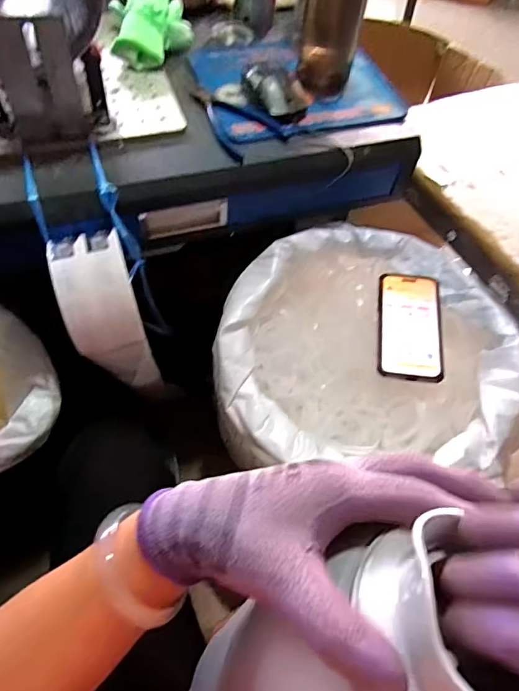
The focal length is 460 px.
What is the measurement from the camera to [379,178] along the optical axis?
25.12 inches

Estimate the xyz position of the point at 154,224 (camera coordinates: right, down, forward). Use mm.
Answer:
(-125, -145, 552)

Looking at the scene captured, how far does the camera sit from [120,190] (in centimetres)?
51.4

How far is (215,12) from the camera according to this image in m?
0.72

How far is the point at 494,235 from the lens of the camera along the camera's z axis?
603 mm

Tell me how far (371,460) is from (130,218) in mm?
409

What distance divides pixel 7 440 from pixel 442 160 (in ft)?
2.44

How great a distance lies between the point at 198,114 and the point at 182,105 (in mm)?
26

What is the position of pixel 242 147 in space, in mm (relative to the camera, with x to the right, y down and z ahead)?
(-20, -234, 546)

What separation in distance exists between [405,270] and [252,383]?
281 mm

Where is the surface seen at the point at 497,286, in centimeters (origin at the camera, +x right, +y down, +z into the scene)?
(31.4, -7.8, 61.0)

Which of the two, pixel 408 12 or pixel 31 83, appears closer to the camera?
pixel 31 83

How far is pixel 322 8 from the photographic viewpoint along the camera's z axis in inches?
21.78

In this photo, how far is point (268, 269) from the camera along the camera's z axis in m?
0.62

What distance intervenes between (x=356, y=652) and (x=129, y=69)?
2.196ft

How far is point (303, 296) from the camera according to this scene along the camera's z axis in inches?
26.77

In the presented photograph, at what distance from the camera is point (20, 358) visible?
0.71 metres

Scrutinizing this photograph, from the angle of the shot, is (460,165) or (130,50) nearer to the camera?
(130,50)

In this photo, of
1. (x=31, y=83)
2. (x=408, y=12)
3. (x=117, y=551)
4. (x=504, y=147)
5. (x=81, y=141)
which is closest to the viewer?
(x=117, y=551)

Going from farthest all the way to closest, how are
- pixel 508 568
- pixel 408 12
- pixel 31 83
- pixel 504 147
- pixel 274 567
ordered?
pixel 408 12 > pixel 504 147 > pixel 31 83 > pixel 274 567 > pixel 508 568

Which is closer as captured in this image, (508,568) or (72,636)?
(508,568)

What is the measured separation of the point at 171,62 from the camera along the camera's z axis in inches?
24.66
